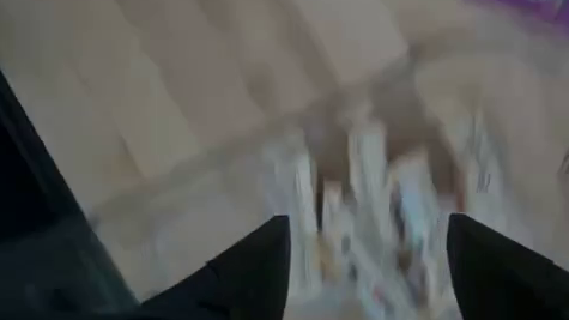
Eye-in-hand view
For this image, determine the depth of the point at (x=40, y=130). 0.29m.
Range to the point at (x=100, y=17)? 0.27m.
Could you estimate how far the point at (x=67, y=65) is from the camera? 0.28m.
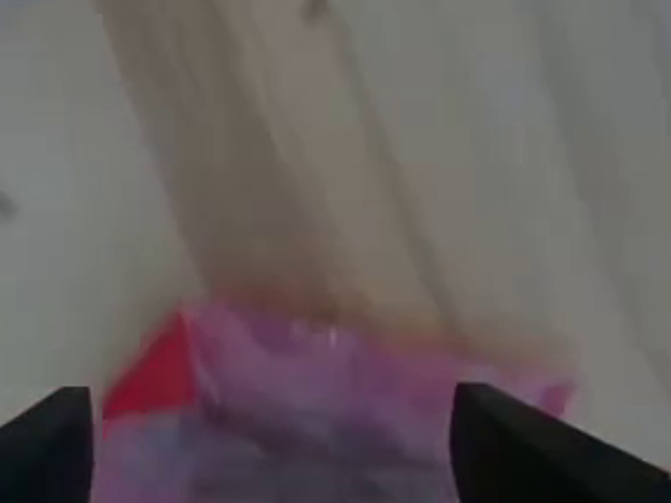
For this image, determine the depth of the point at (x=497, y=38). 0.18m.
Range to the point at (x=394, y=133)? 0.18m.
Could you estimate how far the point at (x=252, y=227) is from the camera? 0.18m.
